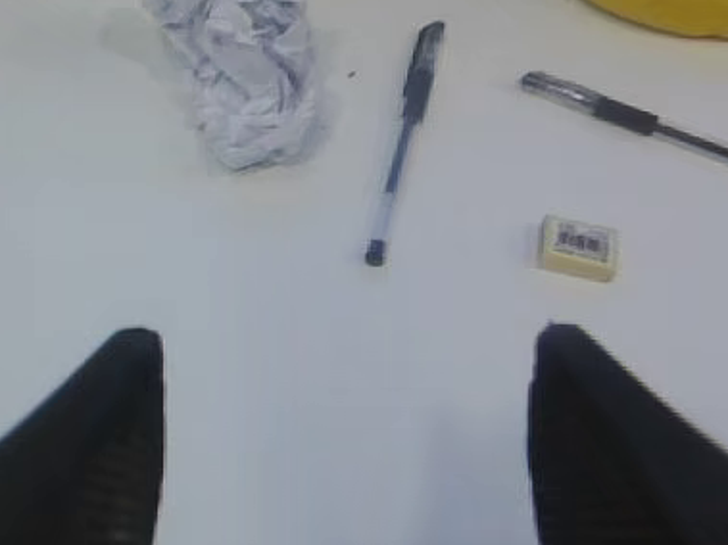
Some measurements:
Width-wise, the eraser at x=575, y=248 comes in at 2 centimetres.
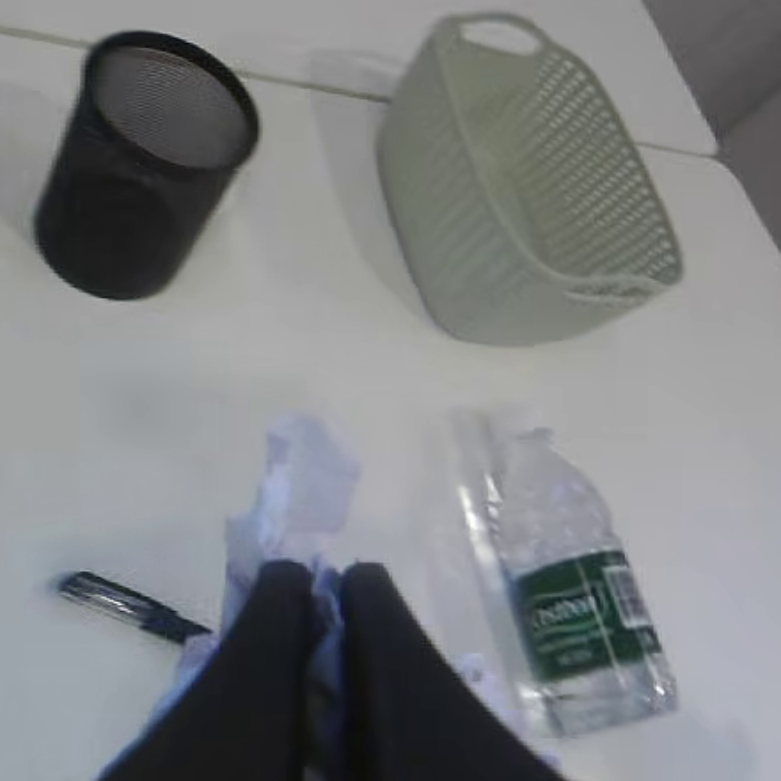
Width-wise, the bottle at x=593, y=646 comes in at 6 centimetres.
